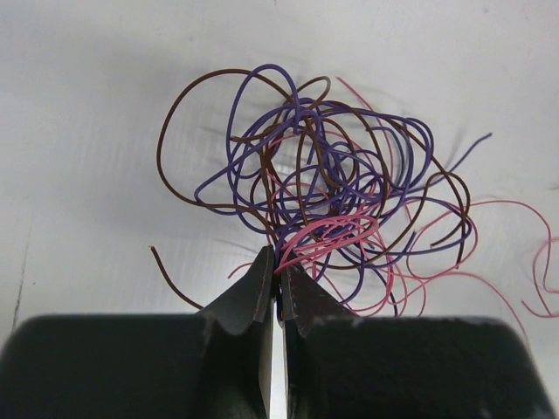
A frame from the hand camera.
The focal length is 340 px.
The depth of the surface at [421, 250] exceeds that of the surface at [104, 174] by 4.3 cm.
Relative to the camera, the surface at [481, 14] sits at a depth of 20.3 cm.
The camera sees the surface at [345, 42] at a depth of 19.3 cm.
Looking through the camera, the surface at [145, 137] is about 18.5 cm away.
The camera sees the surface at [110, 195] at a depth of 18.8 cm.
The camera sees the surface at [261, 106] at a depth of 19.2 cm.
